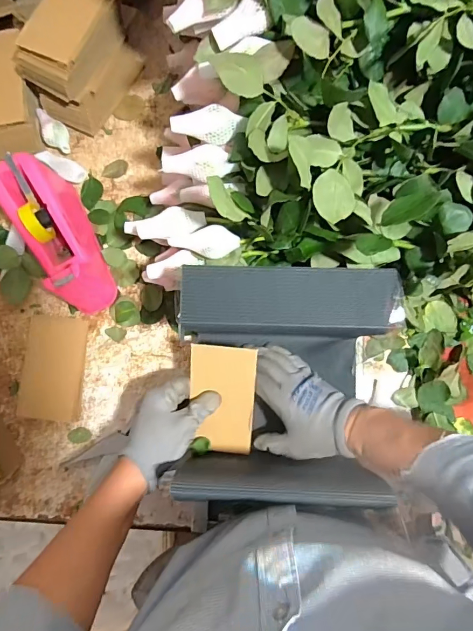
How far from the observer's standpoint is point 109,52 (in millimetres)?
565

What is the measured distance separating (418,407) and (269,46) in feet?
1.520

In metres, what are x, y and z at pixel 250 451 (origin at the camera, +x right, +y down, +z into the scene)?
(0.018, 0.171, 0.505)

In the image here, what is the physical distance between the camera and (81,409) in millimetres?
562

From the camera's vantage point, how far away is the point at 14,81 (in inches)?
22.51

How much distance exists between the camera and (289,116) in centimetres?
41.4

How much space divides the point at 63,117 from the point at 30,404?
42.0 cm

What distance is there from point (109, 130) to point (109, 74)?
0.075 meters

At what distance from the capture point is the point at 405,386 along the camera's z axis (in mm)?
546

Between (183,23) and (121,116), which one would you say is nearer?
(183,23)

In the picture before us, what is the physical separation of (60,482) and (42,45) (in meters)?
0.574

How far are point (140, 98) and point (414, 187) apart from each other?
440mm

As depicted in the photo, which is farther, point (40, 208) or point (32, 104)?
point (32, 104)

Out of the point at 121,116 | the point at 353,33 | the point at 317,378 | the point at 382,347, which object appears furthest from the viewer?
the point at 121,116

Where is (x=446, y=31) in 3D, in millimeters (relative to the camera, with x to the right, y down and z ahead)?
(198, -269, 380)

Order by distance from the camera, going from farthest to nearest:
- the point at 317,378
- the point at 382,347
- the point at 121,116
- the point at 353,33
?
the point at 121,116 → the point at 382,347 → the point at 317,378 → the point at 353,33

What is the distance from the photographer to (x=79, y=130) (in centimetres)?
60.0

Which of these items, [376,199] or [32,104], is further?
[32,104]

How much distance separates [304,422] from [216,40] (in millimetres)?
414

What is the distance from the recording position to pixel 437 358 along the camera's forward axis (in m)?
0.526

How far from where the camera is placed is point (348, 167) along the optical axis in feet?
1.370

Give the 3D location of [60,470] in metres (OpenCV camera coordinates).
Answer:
(-0.242, 0.212, 0.552)

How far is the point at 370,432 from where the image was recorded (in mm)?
428
